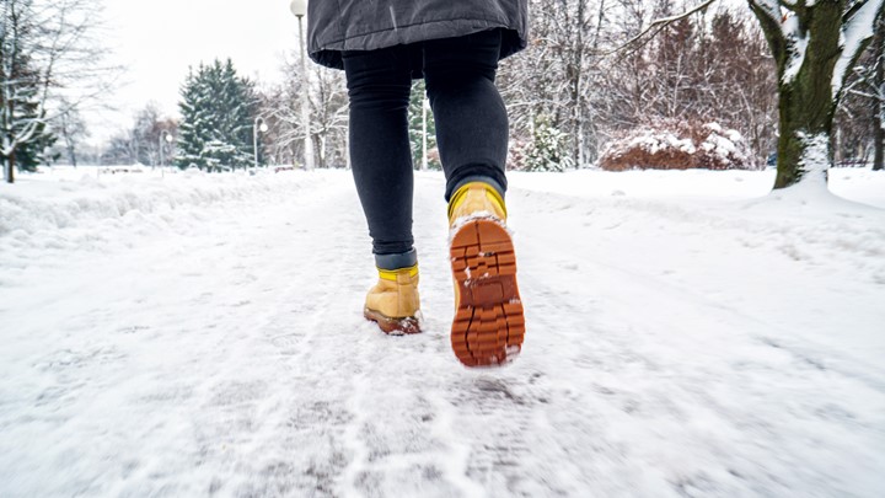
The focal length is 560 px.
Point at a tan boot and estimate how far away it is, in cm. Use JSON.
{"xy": [483, 278], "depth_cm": 89.3}
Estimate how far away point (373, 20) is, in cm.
95.4
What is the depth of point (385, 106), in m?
1.019
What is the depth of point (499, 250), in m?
0.902
